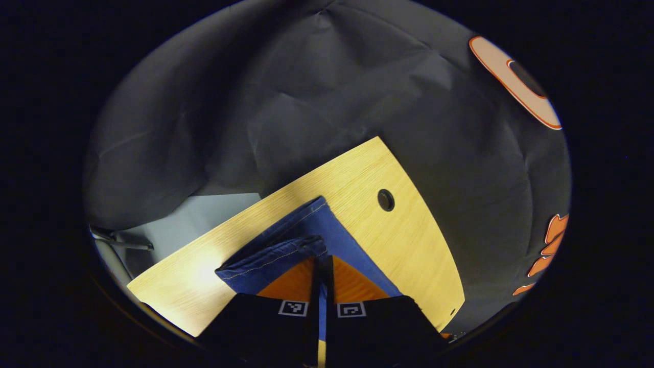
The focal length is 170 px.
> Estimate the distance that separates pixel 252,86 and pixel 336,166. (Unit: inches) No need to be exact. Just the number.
15
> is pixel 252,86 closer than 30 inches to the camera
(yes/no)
Yes
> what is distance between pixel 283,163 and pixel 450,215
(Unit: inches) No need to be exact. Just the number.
27
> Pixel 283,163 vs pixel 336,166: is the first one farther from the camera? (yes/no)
Yes
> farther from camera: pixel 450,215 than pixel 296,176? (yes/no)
No
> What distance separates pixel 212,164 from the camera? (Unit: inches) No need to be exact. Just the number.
22
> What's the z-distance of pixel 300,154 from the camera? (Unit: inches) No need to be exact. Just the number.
25
